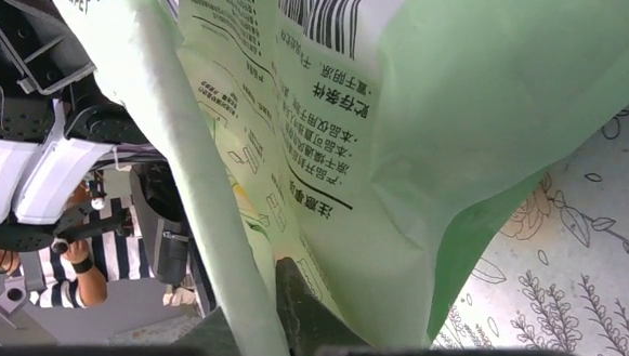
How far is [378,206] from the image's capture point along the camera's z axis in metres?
0.12

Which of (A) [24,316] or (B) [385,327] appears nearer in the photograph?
(B) [385,327]

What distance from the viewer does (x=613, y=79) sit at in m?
0.11

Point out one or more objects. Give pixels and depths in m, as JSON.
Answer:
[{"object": "bag", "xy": [466, 102], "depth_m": 0.113}]

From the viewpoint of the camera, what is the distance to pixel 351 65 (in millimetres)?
118

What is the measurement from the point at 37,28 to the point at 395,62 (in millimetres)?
267

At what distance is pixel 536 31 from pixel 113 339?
2559mm

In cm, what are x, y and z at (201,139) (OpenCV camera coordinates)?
(-2.1, -0.7, 8.7)

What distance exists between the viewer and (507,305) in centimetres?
15.9

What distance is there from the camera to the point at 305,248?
0.13 metres

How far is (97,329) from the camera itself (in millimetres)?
2230

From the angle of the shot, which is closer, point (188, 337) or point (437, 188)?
point (188, 337)

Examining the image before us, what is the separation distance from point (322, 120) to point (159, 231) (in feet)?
2.48

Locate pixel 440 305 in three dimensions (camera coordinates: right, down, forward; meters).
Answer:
(0.041, 0.042, 0.155)

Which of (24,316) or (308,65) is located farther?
(24,316)

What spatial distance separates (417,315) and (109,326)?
247.8cm

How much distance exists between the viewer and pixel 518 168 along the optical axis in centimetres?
12.5

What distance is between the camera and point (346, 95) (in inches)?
4.71
